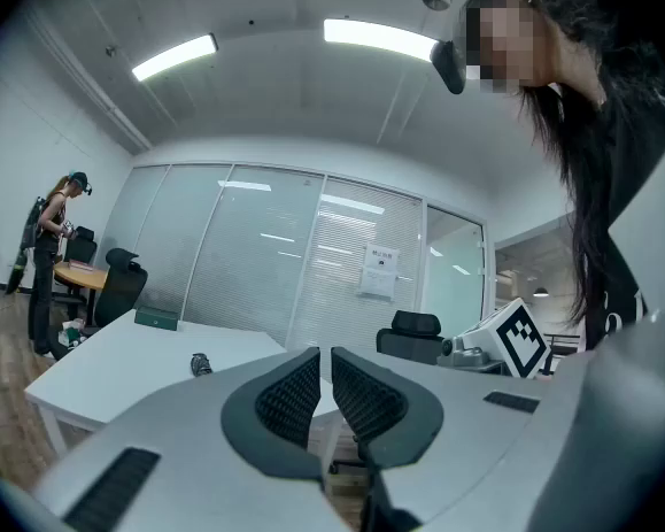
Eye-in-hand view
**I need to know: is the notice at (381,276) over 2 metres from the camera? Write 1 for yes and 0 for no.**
0

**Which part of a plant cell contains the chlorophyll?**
The chloroplasts.

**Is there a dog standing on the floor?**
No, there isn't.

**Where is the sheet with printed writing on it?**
The printed sheet is on the glass partition, above and to the left of the black chair near the middle.

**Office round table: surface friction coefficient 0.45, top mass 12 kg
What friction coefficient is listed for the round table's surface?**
The listed friction coefficient is 0.45.

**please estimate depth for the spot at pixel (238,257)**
~1.46 metres

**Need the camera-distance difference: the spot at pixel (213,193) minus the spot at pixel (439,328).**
~0.48 metres

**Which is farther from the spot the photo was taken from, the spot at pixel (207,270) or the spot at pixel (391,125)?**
the spot at pixel (391,125)

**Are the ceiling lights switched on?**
Yes, they are on.

